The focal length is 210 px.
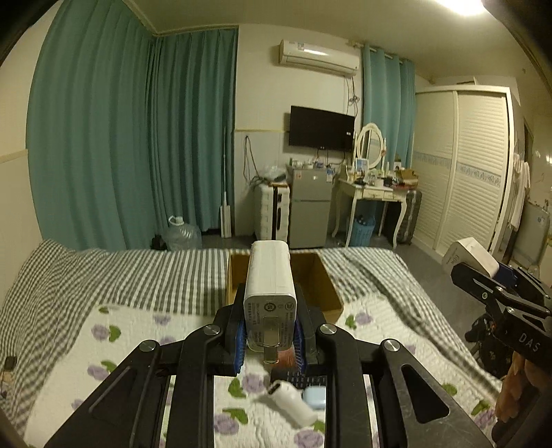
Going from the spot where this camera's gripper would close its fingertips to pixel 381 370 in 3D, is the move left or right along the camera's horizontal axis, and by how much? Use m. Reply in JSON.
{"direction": "right", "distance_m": 0.042}

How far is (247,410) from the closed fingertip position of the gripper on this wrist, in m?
0.296

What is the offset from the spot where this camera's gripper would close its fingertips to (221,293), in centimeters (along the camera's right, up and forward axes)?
(-11.4, -11.0, 38.3)

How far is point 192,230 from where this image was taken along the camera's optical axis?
1707 millimetres

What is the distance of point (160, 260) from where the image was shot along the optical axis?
24.02 inches

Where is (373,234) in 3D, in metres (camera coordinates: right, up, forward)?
(1.349, 0.021, 2.471)

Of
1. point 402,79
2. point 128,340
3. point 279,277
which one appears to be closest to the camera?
point 279,277

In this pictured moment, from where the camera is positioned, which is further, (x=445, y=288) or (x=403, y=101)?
(x=403, y=101)

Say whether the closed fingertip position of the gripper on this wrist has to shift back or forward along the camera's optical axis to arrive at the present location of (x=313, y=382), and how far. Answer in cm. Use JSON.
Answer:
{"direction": "forward", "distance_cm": 18.9}

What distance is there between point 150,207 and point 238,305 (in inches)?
90.72

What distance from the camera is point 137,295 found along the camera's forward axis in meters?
0.456

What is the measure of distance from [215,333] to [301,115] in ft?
7.285

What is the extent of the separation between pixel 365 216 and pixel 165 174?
2.276 metres

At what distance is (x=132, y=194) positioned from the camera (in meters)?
1.573

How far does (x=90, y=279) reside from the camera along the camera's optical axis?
0.462 metres

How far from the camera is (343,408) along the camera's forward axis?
0.041 meters

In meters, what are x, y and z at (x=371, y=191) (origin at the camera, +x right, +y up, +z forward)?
(1.021, 0.434, 1.873)

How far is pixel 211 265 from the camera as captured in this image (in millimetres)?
606

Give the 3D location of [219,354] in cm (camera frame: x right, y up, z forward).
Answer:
(-1.8, -4.4, 6.8)

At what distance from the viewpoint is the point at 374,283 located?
1.828 ft

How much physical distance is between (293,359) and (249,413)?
13.7cm

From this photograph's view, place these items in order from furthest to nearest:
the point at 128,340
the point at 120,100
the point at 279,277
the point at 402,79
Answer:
the point at 402,79, the point at 120,100, the point at 128,340, the point at 279,277

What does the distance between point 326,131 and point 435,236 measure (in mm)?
1725

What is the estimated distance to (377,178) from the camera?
2005 mm

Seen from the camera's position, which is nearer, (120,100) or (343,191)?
(120,100)

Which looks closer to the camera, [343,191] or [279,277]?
[279,277]

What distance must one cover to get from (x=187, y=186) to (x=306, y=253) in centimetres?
194.9
